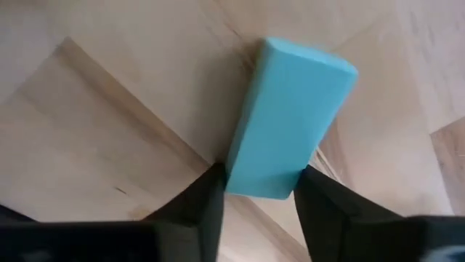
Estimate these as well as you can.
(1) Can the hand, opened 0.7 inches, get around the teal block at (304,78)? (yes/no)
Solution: no
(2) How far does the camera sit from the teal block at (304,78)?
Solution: 7 centimeters
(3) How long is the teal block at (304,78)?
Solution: 6 centimeters
